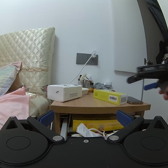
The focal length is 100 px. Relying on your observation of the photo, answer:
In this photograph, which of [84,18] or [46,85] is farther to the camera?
[84,18]

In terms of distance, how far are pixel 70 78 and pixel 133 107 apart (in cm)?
52.1

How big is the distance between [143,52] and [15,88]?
43.67 inches

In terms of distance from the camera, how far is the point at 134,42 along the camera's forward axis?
736mm

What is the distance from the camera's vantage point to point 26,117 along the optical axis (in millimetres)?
268

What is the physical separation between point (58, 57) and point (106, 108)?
56.6cm

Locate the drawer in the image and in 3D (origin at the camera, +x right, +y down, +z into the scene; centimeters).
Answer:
(95, 124), at (4.2, 14.5, 32.6)

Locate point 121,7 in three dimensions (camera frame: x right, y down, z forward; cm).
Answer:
(37.5, -80.2, 70.2)

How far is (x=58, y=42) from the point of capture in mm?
705

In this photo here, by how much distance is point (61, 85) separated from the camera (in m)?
0.338

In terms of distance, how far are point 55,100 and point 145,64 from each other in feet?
2.701

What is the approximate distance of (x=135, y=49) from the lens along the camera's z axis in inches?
29.22

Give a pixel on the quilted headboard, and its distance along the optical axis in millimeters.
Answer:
(20, 54), 549 millimeters

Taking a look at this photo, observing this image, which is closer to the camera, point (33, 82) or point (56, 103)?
point (56, 103)

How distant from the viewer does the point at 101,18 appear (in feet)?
2.372

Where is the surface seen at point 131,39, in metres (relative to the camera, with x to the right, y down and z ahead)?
(0.426, -0.407, 0.733)

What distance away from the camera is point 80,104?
0.325 m

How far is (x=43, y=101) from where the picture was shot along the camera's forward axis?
0.501 metres

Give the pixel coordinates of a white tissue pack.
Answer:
(64,92)

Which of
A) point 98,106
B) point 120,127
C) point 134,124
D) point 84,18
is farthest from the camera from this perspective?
point 84,18
